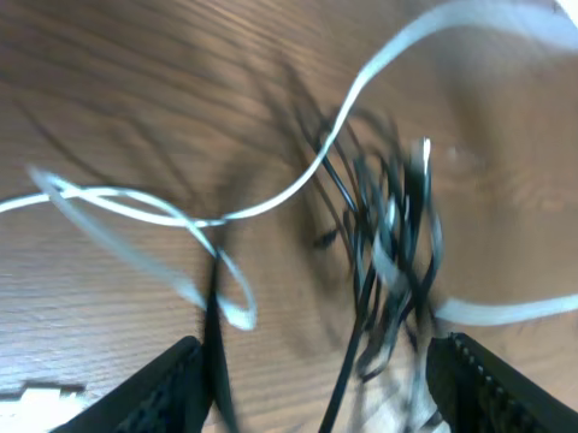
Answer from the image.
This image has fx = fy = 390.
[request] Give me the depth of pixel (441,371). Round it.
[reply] 9 cm.
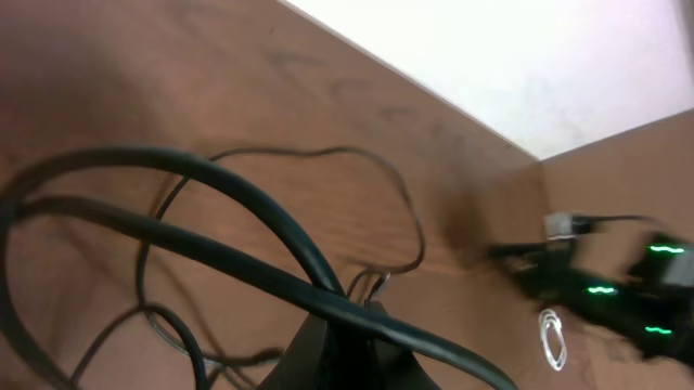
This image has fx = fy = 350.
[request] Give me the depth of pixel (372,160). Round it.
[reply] 50 cm.
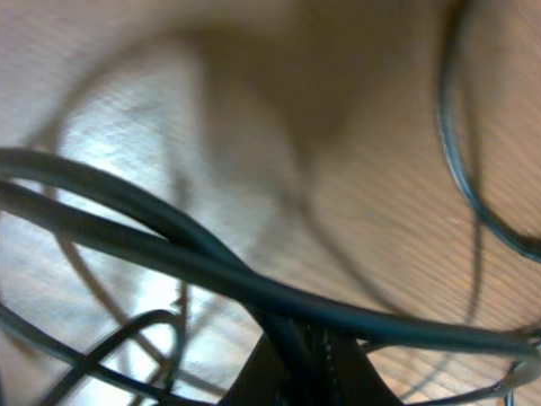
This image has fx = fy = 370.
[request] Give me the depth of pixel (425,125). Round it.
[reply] 14 cm.
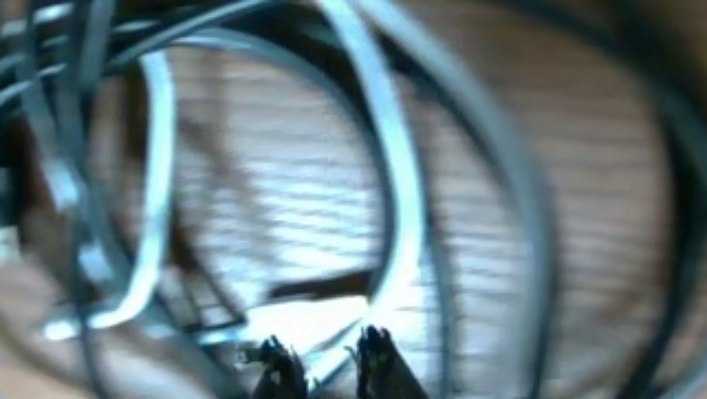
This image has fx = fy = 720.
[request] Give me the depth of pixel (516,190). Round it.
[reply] 15 cm.
